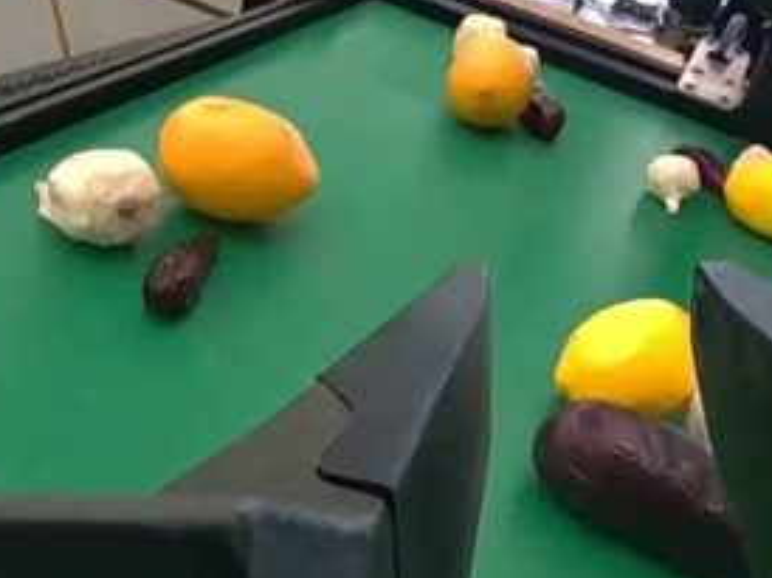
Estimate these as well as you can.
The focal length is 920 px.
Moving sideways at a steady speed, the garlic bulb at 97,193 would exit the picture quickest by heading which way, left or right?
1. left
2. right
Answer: 1. left
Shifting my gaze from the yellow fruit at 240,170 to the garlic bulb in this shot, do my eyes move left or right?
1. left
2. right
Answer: 1. left
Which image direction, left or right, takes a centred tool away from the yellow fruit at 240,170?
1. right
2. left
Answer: 1. right
